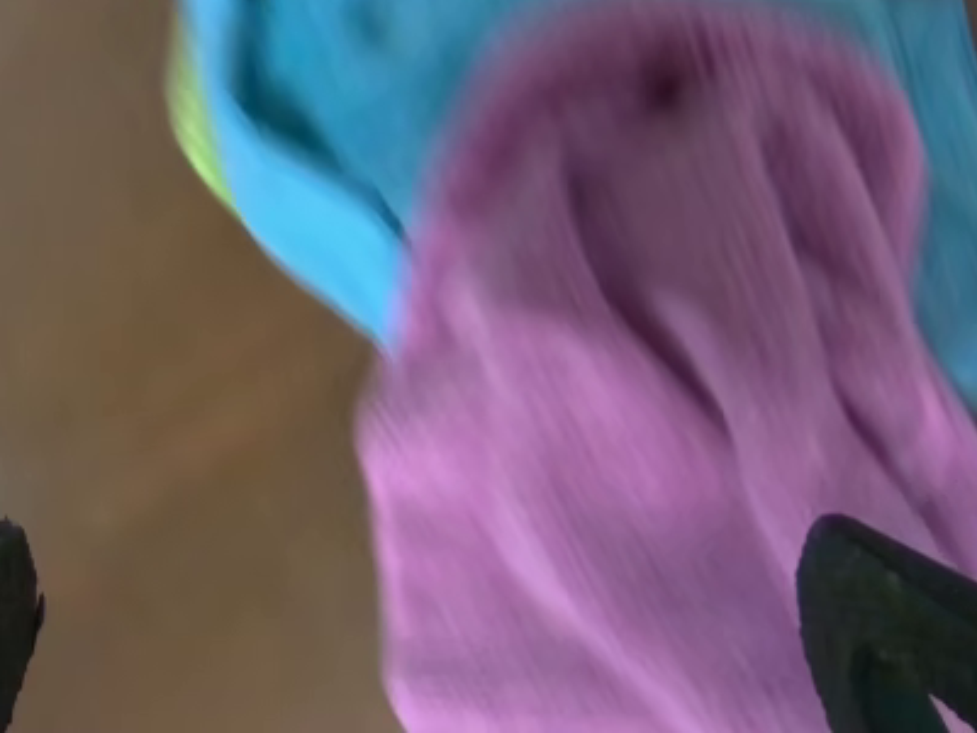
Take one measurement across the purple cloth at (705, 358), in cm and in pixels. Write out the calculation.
True size ≈ 13.7 cm
Edge pixels: (372, 395), (917, 335)
Apparent size = sqrt((917 - 372)^2 + (395 - 335)^2) = 548 px
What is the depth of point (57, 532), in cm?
32.0
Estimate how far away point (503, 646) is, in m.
0.223
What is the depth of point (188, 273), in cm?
30.7
